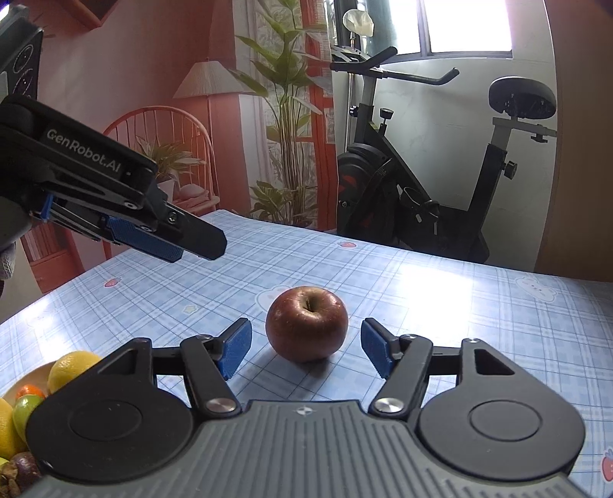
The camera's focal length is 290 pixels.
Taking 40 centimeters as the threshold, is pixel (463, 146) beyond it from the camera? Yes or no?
Yes
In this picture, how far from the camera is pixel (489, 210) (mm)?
986 millimeters
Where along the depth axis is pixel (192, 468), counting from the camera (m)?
0.037 meters
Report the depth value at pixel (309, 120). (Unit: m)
1.005 meters
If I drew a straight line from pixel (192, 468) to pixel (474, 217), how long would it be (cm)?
94.2 centimeters
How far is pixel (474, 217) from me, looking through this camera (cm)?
78.0 centimeters
